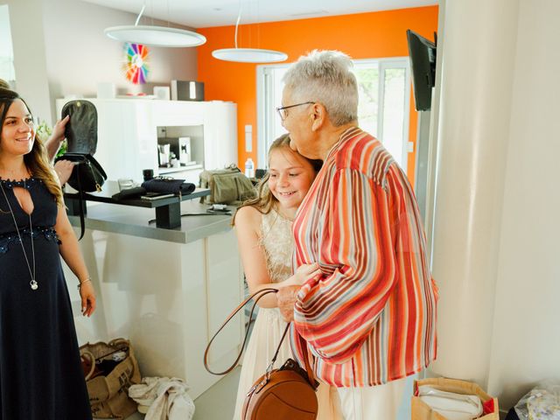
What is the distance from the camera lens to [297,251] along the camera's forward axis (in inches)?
44.9

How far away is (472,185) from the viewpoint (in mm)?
1729

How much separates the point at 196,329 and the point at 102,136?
3.61 m

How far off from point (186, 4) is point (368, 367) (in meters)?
5.46

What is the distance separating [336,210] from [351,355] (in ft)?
1.10

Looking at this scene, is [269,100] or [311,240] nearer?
[311,240]

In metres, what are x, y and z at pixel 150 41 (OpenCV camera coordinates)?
(-0.81, -1.06, 2.88)

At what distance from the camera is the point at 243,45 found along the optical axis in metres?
6.98

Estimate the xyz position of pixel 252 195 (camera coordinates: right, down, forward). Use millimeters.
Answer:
(-179, -94, 2982)

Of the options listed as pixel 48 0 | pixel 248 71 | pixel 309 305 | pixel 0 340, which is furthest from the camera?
pixel 248 71

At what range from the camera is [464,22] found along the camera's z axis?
1.65 m

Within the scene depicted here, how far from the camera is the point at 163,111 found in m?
5.77

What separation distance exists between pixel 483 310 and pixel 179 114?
16.6 ft

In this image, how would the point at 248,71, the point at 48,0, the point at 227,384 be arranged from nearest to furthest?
the point at 227,384, the point at 48,0, the point at 248,71

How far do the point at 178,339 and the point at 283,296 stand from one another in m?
1.41

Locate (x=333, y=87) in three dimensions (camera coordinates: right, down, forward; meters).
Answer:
(0.12, -0.28, 1.05)

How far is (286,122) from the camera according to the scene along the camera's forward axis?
110 centimetres

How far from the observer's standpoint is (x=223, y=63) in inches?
281

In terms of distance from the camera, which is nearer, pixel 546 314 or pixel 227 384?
pixel 546 314

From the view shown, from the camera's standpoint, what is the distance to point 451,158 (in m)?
1.74

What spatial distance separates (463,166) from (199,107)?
5172 mm

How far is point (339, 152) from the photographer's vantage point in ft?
3.25

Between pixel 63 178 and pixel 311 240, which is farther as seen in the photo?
pixel 63 178
